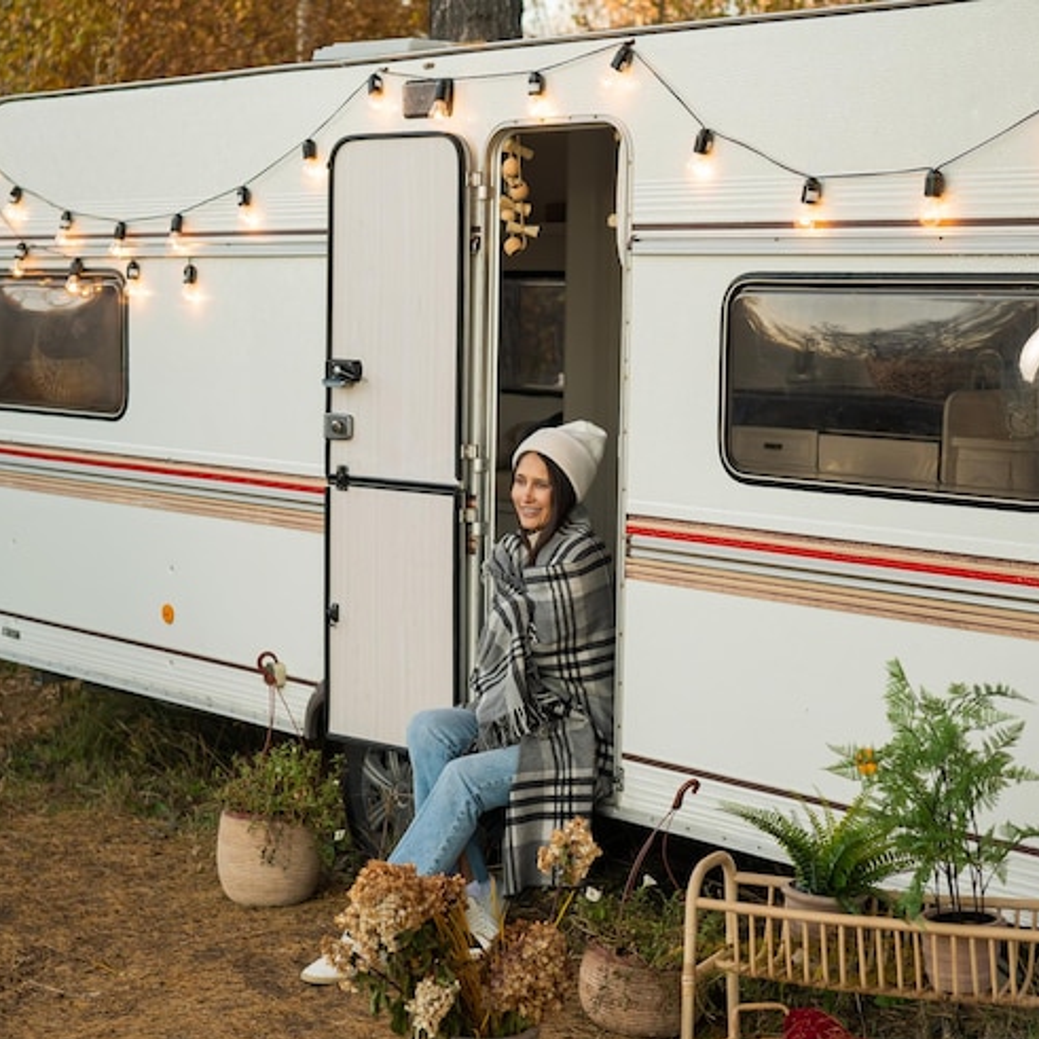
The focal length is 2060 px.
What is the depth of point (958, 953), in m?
4.504
